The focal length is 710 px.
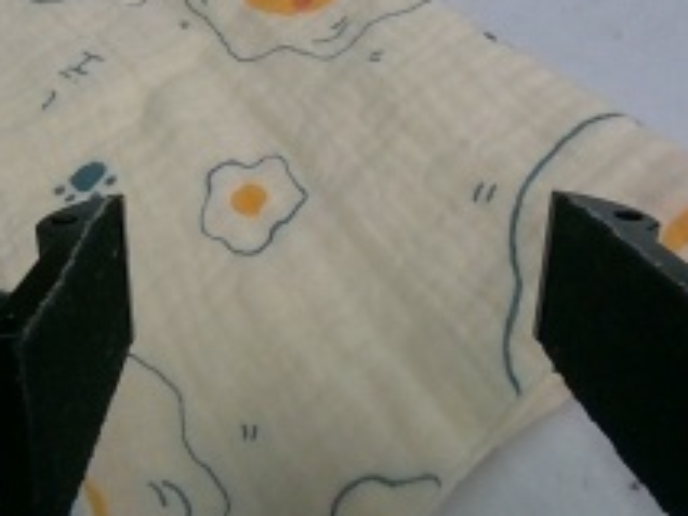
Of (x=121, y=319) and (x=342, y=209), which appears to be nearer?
(x=121, y=319)

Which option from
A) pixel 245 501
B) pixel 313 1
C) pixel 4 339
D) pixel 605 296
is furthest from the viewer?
pixel 313 1

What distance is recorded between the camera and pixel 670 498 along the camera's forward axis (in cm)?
8.1

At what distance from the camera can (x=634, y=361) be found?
0.280ft

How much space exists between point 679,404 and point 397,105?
0.359 ft

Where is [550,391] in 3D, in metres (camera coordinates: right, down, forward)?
(0.039, 0.025, 0.142)

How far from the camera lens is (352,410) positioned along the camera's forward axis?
14.4 centimetres

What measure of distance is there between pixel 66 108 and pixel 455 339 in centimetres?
13.7

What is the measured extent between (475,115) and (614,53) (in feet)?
0.180

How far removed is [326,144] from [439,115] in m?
0.029

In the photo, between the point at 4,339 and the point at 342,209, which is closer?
the point at 4,339

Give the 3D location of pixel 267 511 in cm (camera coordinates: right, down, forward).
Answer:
(-1.5, 4.7, 13.4)

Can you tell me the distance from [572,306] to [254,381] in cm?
7.4

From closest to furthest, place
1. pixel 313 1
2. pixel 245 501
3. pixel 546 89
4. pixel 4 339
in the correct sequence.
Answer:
pixel 4 339 → pixel 245 501 → pixel 546 89 → pixel 313 1

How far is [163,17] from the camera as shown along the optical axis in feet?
0.728

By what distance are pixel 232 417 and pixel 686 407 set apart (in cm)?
9.1

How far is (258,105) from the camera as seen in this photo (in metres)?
0.192

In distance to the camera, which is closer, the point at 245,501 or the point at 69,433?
the point at 69,433

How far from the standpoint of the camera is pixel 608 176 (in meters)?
0.149

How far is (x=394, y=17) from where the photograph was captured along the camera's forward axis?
18.2cm

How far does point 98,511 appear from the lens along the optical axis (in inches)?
5.37

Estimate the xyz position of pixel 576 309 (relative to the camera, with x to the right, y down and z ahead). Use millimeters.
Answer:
(30, 7, 97)

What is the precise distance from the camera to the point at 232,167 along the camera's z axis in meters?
0.184
